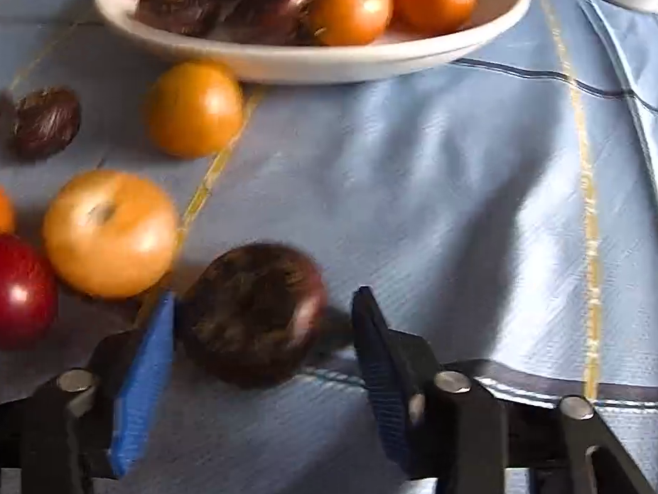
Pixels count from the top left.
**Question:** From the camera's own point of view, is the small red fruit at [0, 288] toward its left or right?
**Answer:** left

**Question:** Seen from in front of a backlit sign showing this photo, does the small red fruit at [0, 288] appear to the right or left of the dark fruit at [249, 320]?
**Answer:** left

